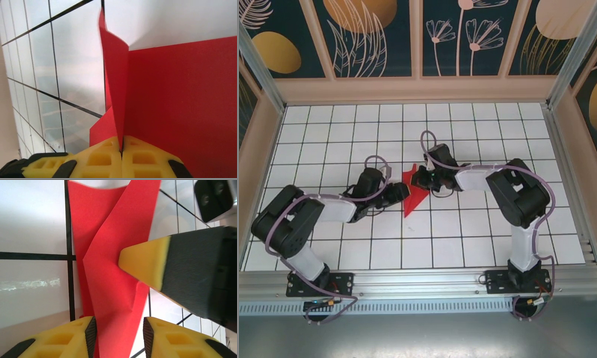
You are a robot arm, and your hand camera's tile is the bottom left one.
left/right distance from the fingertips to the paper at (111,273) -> 0.007 m to the left
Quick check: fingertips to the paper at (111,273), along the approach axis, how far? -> 0.040 m
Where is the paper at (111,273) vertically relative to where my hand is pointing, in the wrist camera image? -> 0.015 m up
